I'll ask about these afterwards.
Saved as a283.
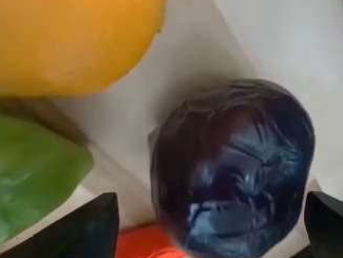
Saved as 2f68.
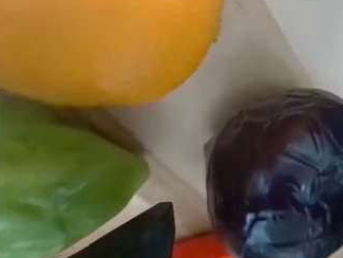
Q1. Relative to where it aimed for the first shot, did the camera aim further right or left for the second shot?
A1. left

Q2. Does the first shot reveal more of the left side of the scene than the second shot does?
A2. no

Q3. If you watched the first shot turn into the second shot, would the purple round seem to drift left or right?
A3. right

